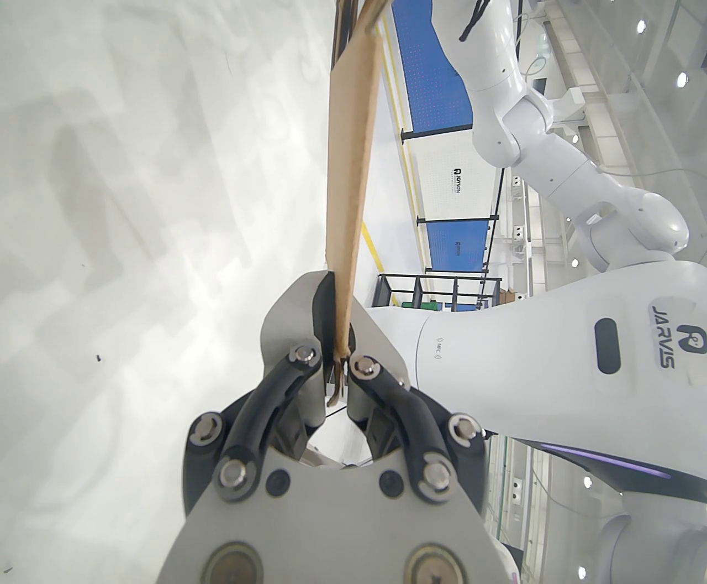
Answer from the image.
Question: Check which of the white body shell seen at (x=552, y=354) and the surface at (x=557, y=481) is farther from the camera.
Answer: surface at (x=557, y=481)

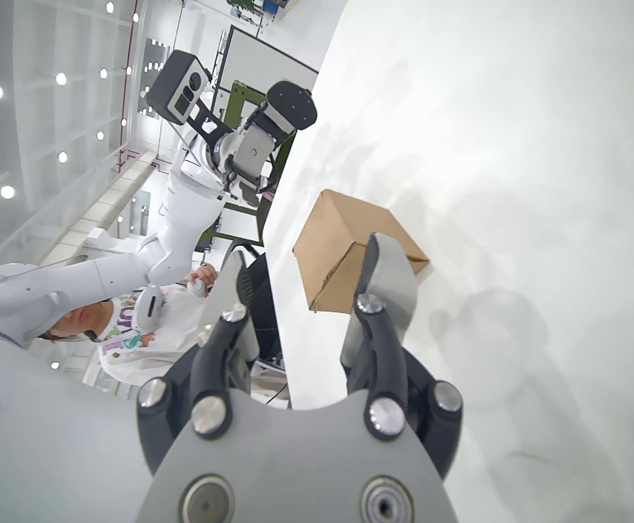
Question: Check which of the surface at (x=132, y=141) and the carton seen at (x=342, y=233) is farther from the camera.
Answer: surface at (x=132, y=141)

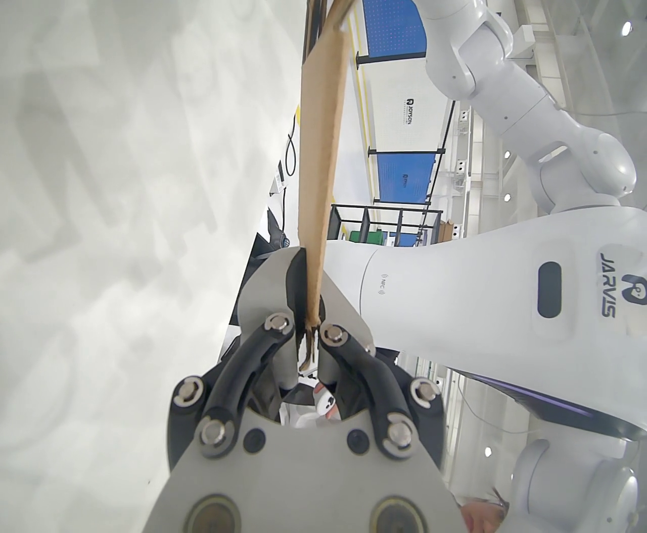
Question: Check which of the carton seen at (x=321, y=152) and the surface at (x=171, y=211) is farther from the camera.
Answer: surface at (x=171, y=211)

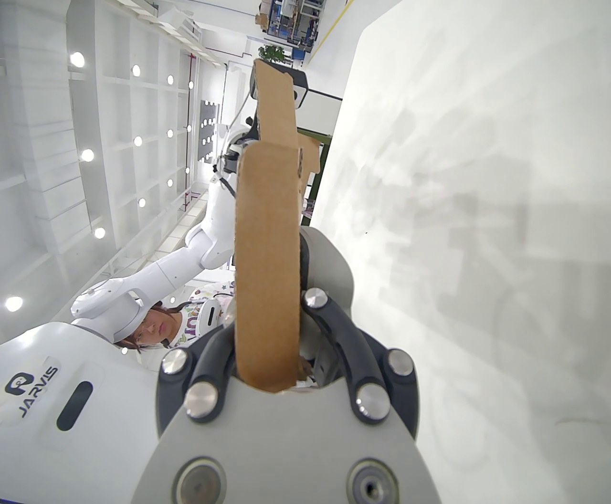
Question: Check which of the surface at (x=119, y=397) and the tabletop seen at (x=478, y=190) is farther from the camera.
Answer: surface at (x=119, y=397)

